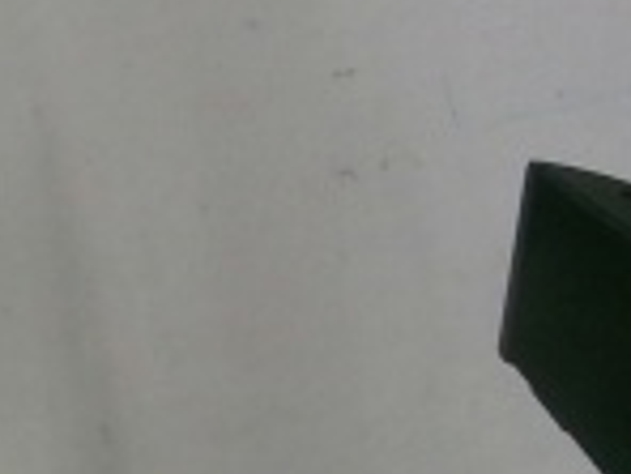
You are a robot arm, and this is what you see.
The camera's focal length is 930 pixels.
Q1. Find the depth of pixel (488, 471). Report lengths in m.
A1. 0.259 metres

Q2. Which is nearer to the camera, would you say: pixel (530, 113) or pixel (70, 53)?
A2. pixel (70, 53)

Q3. How far is pixel (530, 113) away from pixel (356, 74)? Report lengths in m.
A3. 0.050 metres

Q4. Pixel (356, 74) is how far from the camera? Report lengths in m.
A4. 0.256 metres

Q5. distance camera pixel (462, 172)
Report lengths in m.
A5. 0.263 metres

Q6. From where this photo was taken, how far away is pixel (138, 138)? Report lengths in m.
A6. 0.235 metres

Q7. Give me the range from the camera to pixel (159, 454). Report lengths in m.
A7. 0.230 metres

